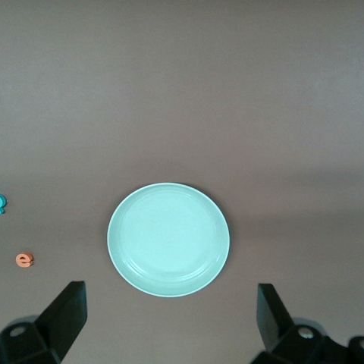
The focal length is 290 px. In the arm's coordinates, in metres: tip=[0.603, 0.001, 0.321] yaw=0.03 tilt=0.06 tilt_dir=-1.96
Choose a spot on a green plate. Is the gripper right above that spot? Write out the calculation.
Green plate: at (169, 239)
Where the gripper would land: (189, 188)
Error right in the picture ~ -0.037 m
Error up in the picture ~ -0.091 m
Picture right, in the arm's axes = (cos(yaw), sin(yaw)) = (cos(0.03), sin(0.03)) = (1.000, 0.030)
Picture up, in the arm's axes = (-sin(yaw), cos(yaw)) = (-0.030, 1.000)
Move = error right * picture right + error up * picture up = -0.037 * (1.000, 0.030) + (-0.091) * (-0.030, 1.000) = (-0.034, -0.092) m
New position = tip + move = (0.603, 0.001) + (-0.034, -0.092) = (0.569, -0.091) m
Distance to move = sqrt((-0.034)**2 + (-0.092)**2) = 0.098 m
Lined up (within 0.02 m)? 0.098 >= 0.02, so no
